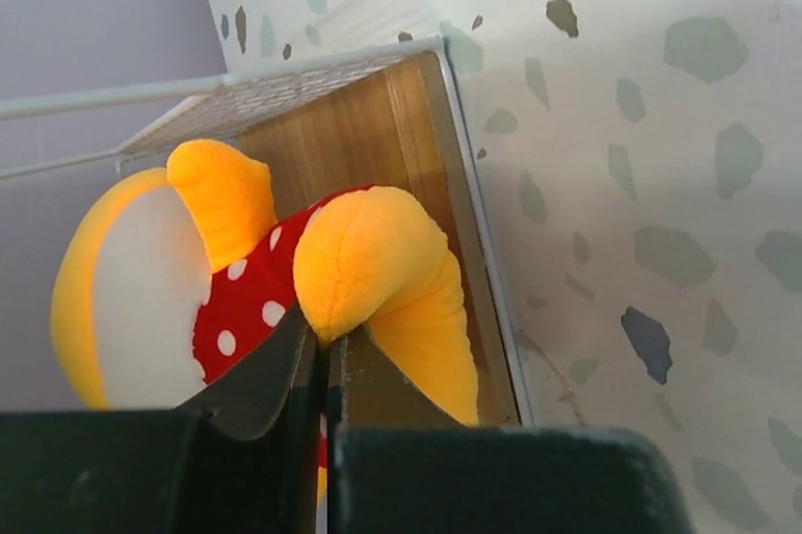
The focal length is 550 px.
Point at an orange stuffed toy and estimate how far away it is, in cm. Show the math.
Position in the image: (181, 269)
Edge pixels: (61, 270), (461, 287)
Size in the image = sqrt((461 - 61)**2 + (287 - 270)**2) = 400 px
Real size ~ 12.5 cm
Depth = focal length * real size / size in the image = 550 * 12.5 / 400 = 17.2 cm
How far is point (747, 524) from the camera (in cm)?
13.9
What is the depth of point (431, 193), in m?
0.189
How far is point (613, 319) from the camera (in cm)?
15.7
